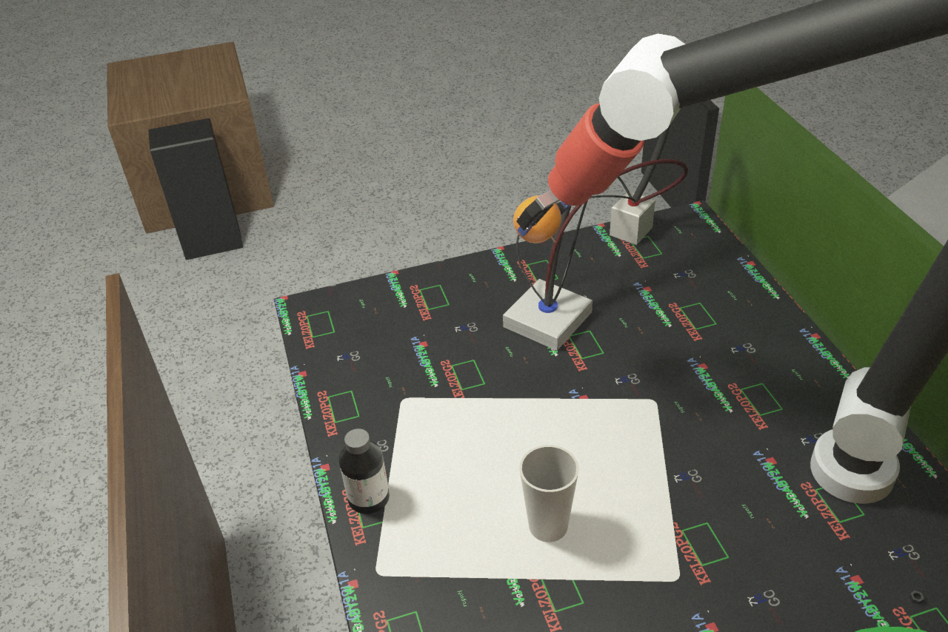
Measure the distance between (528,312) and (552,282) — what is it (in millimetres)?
61

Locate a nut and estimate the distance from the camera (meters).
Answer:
(918, 596), 1.044 meters

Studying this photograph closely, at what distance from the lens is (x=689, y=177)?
8.199 ft

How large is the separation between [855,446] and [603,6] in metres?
3.007

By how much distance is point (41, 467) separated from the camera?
203.5 centimetres

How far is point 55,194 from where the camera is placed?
287.0 cm

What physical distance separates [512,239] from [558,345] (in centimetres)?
124.1

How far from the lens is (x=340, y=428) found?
4.200ft

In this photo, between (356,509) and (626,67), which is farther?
(356,509)

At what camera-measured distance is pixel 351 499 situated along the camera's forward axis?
115.8 centimetres

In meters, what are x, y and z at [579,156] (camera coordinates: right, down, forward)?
(0.117, -0.177, 1.005)

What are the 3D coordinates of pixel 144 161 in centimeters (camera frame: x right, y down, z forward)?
(-92.1, -43.2, 253.9)

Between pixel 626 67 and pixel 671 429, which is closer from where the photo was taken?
pixel 626 67

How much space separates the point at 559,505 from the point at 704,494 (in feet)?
0.724

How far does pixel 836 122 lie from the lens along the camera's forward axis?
9.757ft

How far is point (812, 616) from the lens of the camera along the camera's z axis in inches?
40.70

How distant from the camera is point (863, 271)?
50.33 inches

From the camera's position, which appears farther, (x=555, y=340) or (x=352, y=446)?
(x=555, y=340)
